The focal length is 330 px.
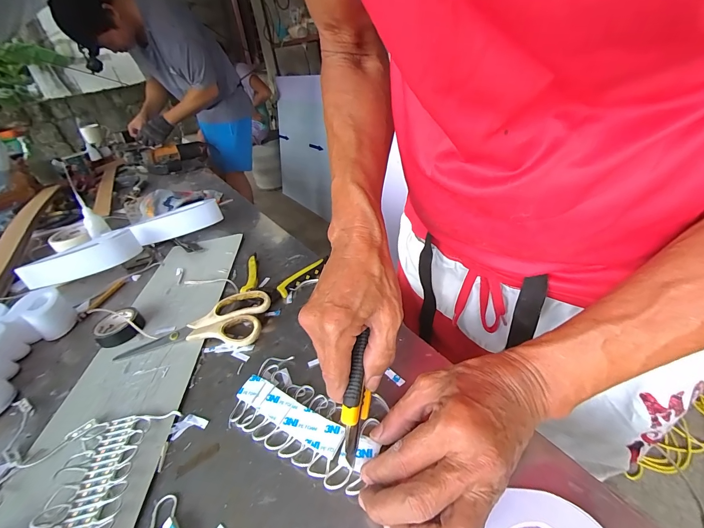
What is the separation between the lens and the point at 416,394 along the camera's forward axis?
25.6cm

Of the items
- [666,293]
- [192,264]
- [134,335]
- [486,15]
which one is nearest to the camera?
[486,15]

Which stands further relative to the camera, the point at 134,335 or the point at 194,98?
the point at 194,98

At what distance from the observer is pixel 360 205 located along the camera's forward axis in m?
0.288

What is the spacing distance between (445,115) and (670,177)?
15.2 cm

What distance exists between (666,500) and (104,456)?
1205mm

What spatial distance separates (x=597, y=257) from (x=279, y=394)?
12.01 inches

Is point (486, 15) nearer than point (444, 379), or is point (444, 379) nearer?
point (486, 15)

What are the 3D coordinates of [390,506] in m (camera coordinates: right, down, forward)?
(0.023, 0.148, 0.199)

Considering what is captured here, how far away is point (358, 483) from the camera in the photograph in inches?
9.69

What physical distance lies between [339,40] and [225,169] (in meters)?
1.394

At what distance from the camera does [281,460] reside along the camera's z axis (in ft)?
0.887

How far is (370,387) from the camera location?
0.269 metres

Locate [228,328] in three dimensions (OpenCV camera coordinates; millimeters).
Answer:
(-151, 79, 400)

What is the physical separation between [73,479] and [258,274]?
298mm

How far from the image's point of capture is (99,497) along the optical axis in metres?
0.262

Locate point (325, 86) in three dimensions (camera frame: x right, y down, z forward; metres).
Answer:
(-0.029, -0.192, 0.353)

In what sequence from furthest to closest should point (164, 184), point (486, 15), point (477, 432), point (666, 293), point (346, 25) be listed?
point (164, 184), point (346, 25), point (666, 293), point (477, 432), point (486, 15)

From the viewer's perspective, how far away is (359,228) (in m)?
0.279

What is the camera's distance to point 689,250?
22.6cm

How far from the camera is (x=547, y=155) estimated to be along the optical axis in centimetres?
21.5

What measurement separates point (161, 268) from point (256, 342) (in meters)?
0.295

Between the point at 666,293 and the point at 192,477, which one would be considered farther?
the point at 192,477
